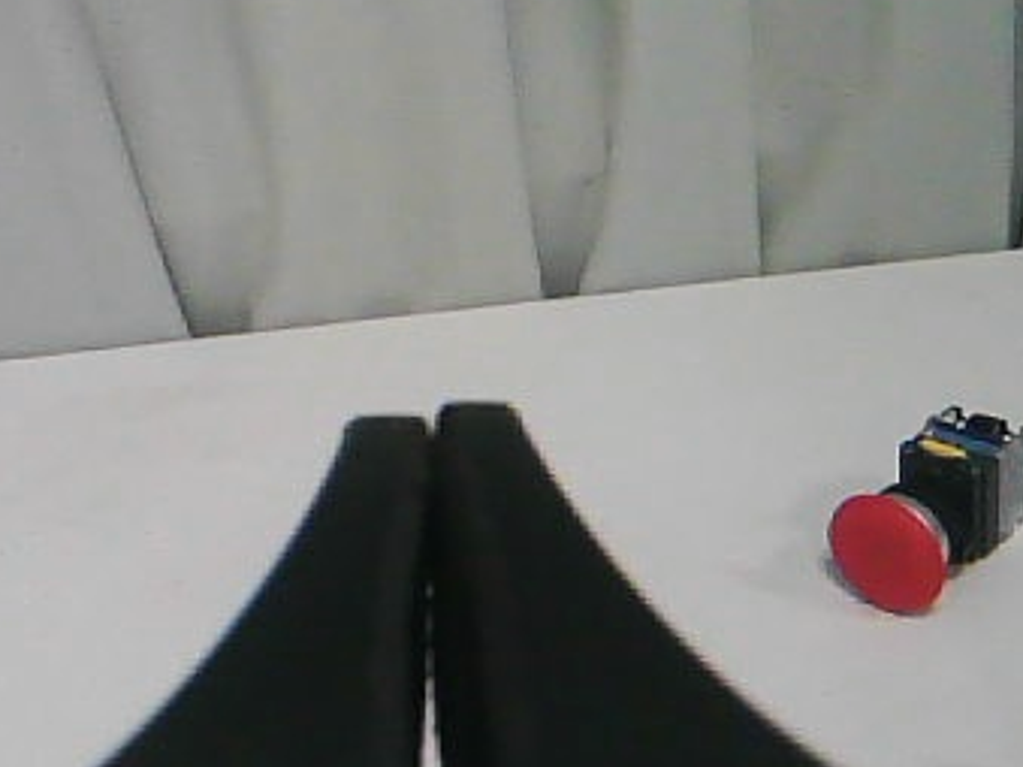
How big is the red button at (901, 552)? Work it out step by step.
Real span: about 3.8 cm
Edge pixels: (834, 552), (946, 552)
Apparent span = 946 - 834 = 112 px
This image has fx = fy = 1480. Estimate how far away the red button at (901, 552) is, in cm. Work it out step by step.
Distance = focal length * real span / apparent span = 1480 * 3.8 / 112 = 50.2 cm
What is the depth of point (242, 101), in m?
0.671
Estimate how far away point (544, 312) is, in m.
0.720
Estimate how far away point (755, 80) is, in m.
0.680
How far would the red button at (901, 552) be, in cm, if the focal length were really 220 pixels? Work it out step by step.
Distance = focal length * real span / apparent span = 220 * 3.8 / 112 = 7.5 cm
